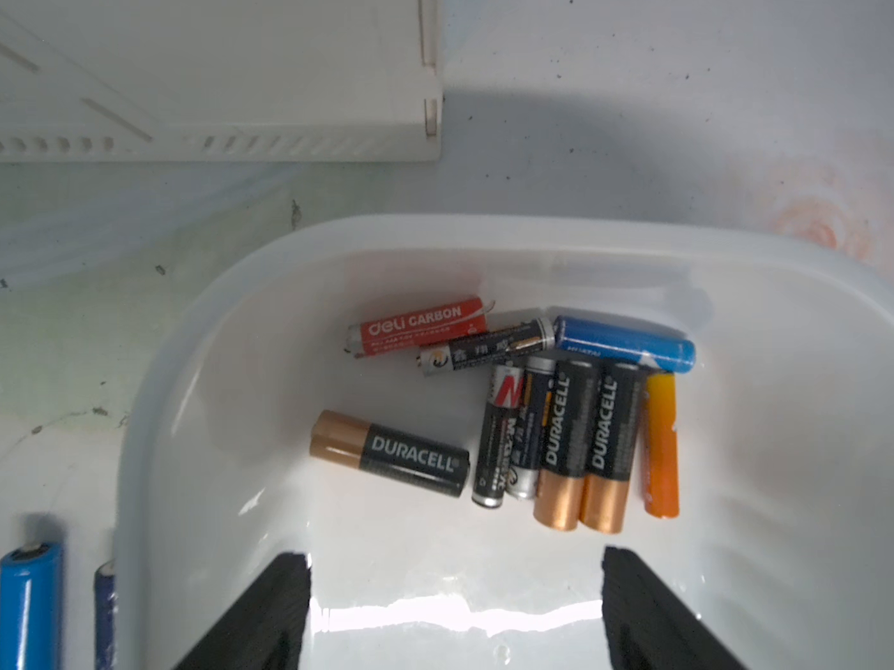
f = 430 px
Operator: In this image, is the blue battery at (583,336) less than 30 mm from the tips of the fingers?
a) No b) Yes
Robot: a
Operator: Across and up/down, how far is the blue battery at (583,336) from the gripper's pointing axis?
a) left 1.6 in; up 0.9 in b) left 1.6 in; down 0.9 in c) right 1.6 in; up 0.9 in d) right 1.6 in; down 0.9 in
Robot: c
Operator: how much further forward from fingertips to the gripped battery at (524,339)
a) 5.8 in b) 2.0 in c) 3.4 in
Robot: b
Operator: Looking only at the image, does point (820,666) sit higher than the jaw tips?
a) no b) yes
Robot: a
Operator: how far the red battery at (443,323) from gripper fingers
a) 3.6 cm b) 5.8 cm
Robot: b
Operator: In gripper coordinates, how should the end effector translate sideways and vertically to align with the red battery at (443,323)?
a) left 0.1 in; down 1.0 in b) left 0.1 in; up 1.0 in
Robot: b
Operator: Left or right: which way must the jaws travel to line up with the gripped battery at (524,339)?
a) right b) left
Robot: a
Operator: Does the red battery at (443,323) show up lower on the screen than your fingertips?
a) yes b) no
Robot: b
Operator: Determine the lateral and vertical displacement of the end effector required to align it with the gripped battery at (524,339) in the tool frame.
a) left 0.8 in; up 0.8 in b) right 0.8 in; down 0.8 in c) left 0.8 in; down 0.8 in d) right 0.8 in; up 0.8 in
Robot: d
